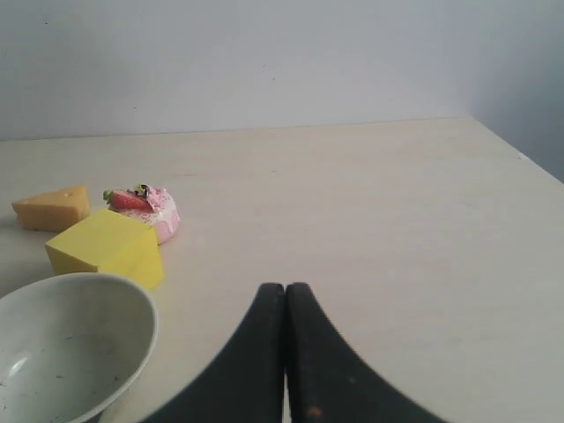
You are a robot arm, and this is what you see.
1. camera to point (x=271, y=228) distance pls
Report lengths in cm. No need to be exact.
About 46 cm.
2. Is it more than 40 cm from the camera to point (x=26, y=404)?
No
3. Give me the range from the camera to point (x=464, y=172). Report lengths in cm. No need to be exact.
Somewhere near 57 cm.
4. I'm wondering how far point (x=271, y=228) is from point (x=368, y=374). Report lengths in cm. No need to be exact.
Straight line: 38 cm.
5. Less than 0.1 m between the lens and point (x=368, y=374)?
Yes
